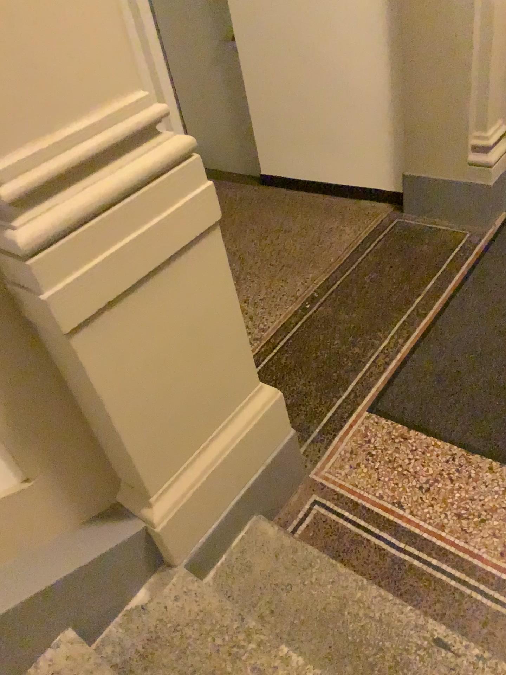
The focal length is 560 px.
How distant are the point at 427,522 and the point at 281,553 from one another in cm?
53

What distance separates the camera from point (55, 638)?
142cm

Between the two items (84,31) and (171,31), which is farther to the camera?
(171,31)

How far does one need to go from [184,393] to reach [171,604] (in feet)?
2.04

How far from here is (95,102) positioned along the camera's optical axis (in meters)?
1.18

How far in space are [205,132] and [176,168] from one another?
342 centimetres

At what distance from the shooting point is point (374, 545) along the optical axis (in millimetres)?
1922

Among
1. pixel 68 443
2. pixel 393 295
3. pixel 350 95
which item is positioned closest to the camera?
pixel 68 443

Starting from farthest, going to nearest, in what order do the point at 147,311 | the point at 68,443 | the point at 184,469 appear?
the point at 184,469 → the point at 68,443 → the point at 147,311

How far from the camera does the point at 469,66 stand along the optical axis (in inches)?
111

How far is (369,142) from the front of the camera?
138 inches

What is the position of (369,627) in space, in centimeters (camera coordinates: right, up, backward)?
(34, -85, -161)

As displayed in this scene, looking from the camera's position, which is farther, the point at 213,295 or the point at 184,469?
the point at 184,469

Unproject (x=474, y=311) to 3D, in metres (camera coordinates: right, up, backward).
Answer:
(1.07, 0.09, -2.69)

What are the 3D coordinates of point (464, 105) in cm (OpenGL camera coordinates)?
(112, 118, -295)

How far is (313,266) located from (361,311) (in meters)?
0.53

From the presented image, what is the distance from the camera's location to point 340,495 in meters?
2.10

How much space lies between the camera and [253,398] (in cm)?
184

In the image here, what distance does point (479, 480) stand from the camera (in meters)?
2.04

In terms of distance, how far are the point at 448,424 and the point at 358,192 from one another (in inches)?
81.4

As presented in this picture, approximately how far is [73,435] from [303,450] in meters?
1.03

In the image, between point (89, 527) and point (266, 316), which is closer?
point (89, 527)

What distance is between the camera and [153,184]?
1.29 metres
